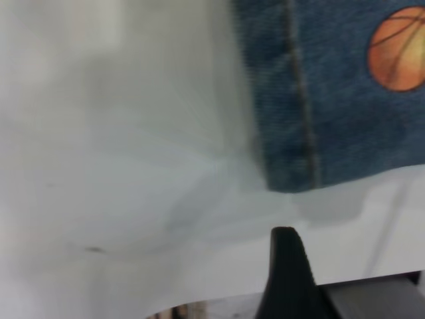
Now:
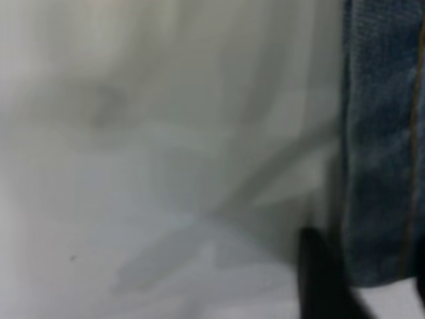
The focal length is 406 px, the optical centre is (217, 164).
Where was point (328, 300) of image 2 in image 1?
on the gripper
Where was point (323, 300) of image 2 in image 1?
on the gripper
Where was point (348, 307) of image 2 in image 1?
on the gripper
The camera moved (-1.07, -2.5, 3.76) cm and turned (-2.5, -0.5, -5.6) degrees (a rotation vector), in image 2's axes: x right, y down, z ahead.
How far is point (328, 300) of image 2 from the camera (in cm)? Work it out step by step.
In image 1: it moves with the camera, so can't triangulate
Depth by eye ≈ 8.7 cm
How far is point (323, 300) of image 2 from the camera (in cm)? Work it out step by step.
In image 1: it moves with the camera, so can't triangulate
Depth by eye ≈ 8.7 cm
